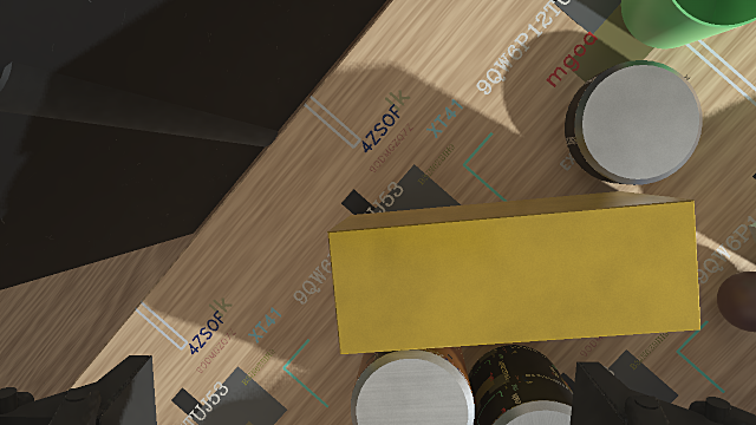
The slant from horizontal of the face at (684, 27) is 87 deg.
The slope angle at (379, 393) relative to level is 0 deg.
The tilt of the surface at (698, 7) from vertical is 90 deg.
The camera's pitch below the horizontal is 84 deg.
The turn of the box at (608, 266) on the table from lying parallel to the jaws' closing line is 7 deg.
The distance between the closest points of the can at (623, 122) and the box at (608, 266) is 6mm.
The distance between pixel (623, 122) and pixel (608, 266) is 119mm.
